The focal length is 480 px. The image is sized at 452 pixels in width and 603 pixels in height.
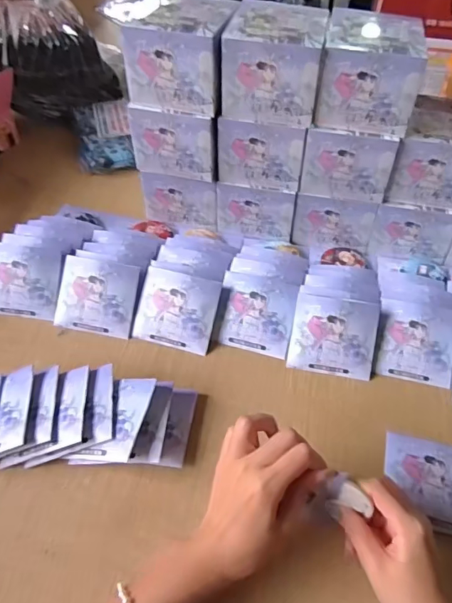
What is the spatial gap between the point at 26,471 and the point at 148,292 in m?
0.23

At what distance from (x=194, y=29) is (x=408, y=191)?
1.020ft

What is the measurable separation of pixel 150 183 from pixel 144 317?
7.75 inches

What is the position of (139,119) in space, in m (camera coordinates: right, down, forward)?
(-0.105, -0.222, 0.592)

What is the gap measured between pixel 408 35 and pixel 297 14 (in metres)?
0.13

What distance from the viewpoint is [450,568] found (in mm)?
427

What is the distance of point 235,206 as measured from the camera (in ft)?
2.15

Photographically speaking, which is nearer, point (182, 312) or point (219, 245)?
point (182, 312)

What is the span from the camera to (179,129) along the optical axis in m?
0.58

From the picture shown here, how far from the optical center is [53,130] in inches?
33.01

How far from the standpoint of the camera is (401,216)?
61.7 centimetres

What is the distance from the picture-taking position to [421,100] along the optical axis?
0.60 meters

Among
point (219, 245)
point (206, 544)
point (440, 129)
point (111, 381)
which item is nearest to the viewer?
point (206, 544)

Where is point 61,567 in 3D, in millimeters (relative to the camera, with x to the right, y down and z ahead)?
(-137, 221, 413)

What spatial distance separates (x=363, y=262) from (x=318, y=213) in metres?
0.09

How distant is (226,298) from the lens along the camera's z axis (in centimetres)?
57.1

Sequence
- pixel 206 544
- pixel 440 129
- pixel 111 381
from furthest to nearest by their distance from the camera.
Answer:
pixel 440 129 → pixel 111 381 → pixel 206 544

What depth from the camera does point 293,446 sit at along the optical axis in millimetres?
372

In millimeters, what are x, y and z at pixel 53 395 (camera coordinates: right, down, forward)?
(-171, 93, 487)

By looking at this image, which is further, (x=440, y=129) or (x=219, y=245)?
(x=219, y=245)

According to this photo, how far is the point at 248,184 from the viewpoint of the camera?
2.053 ft

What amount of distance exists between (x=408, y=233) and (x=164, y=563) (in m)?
0.48

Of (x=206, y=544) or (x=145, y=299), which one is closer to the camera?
(x=206, y=544)
